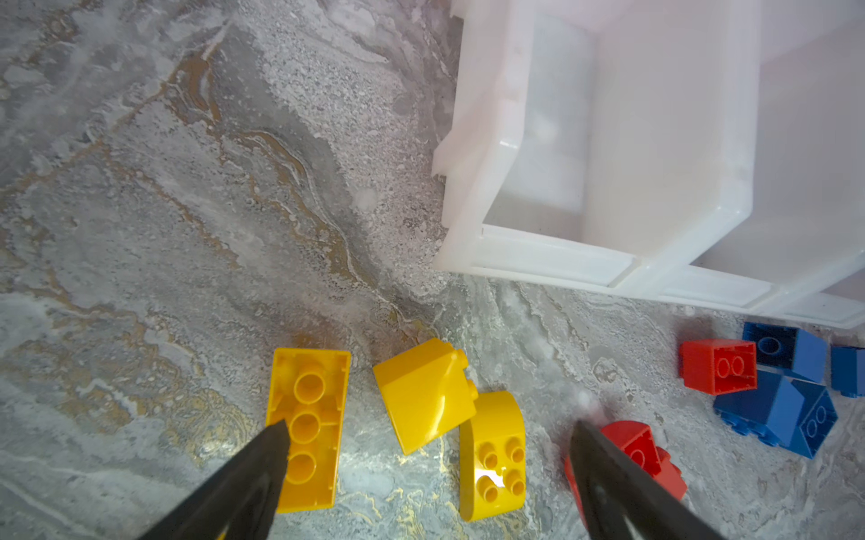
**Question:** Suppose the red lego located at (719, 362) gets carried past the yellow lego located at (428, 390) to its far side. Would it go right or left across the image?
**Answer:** left

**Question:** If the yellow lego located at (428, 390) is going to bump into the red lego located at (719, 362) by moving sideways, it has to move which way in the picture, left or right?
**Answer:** right

